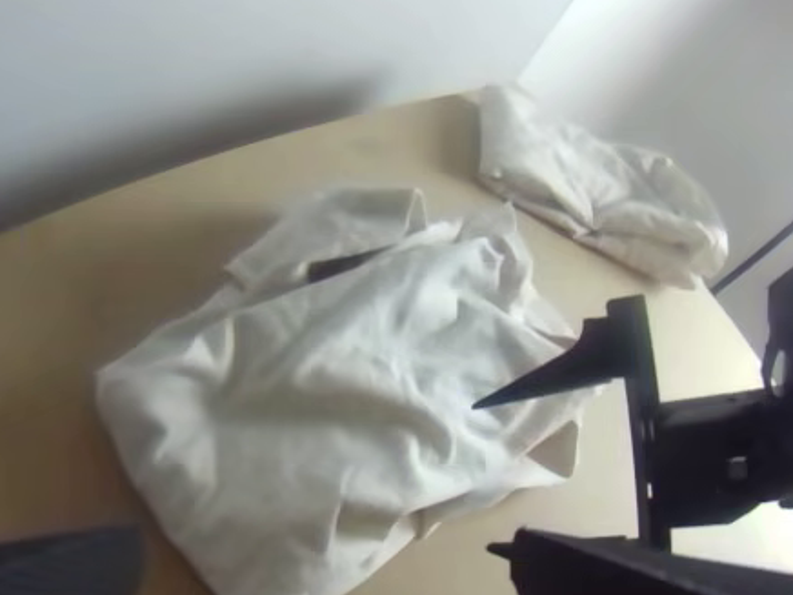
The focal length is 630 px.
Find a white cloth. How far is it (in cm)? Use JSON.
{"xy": [306, 439], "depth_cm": 33.1}
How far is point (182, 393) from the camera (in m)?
0.335
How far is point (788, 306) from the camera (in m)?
0.220
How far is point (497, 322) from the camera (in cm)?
38.9
